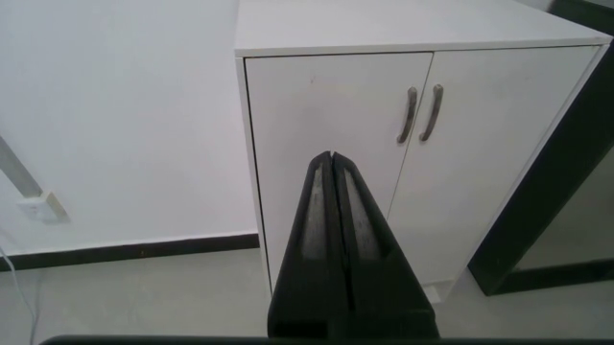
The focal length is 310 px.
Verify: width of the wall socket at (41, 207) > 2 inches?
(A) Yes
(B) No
(A) Yes
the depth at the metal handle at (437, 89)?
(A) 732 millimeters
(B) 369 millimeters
(B) 369 millimeters
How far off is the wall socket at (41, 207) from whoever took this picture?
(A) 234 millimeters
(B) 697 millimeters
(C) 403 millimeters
(B) 697 millimeters
